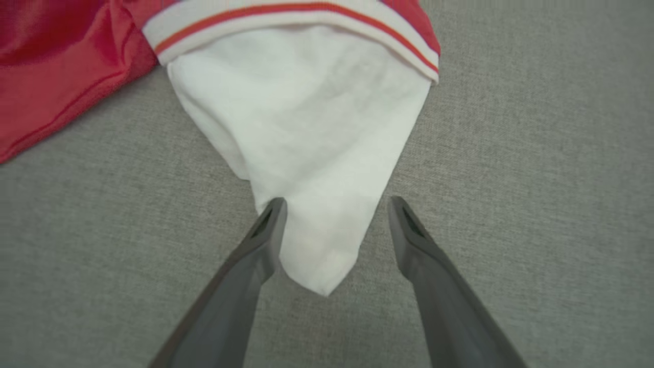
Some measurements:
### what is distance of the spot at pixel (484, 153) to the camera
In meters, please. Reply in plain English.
Measured from the camera, the spot at pixel (484, 153) is 0.129 meters away.

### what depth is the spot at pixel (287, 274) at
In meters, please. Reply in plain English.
In camera coordinates, the spot at pixel (287, 274) has a depth of 0.110 meters.

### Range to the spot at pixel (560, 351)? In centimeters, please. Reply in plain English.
The camera sees the spot at pixel (560, 351) at a depth of 10.8 centimeters.

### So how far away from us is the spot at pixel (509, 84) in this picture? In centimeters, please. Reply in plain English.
The camera is separated from the spot at pixel (509, 84) by 14.3 centimeters.

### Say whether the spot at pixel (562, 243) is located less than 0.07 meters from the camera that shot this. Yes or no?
no

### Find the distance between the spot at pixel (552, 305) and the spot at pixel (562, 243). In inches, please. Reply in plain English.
The direct distance between the spot at pixel (552, 305) and the spot at pixel (562, 243) works out to 1.2 inches.

